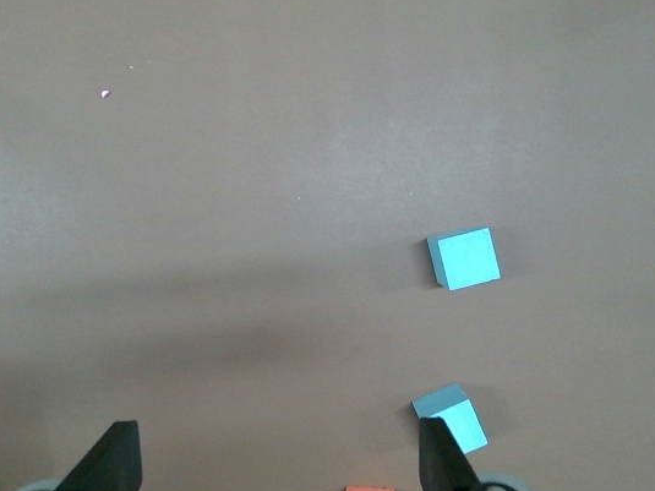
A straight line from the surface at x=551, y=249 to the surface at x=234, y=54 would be 45.5 cm long.
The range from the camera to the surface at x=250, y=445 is 60.3 cm.
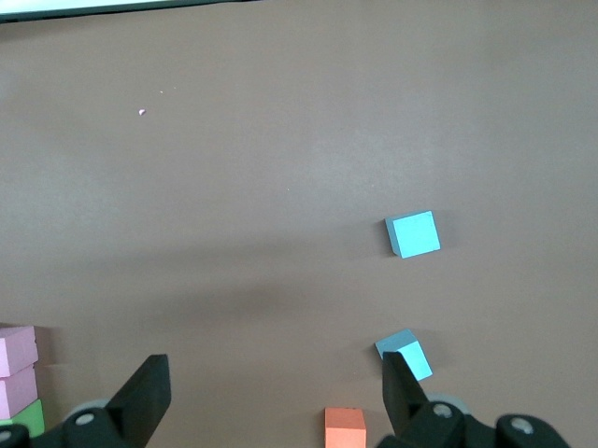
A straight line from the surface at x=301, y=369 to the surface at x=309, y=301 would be 11.7 cm long.
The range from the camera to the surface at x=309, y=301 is 60.2 cm.
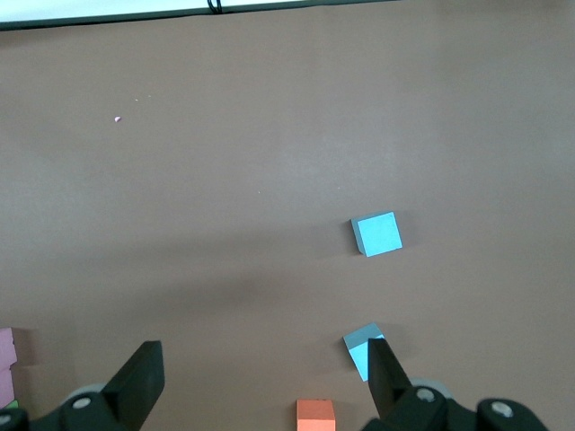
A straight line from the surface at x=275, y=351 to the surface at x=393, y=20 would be 60.8 cm long.
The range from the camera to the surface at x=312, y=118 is 59.4 cm.
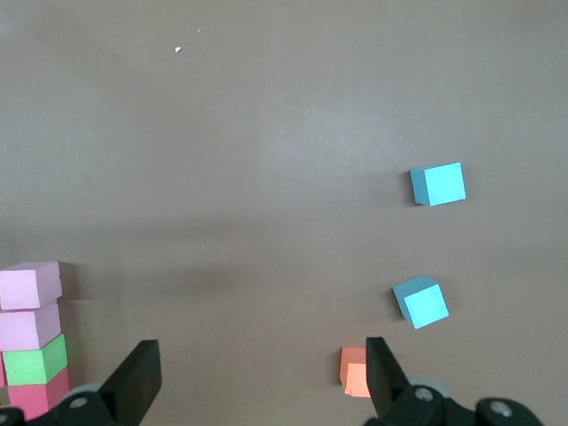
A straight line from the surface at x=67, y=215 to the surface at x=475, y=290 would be 72.6 cm long.
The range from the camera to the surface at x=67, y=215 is 59.2 cm.
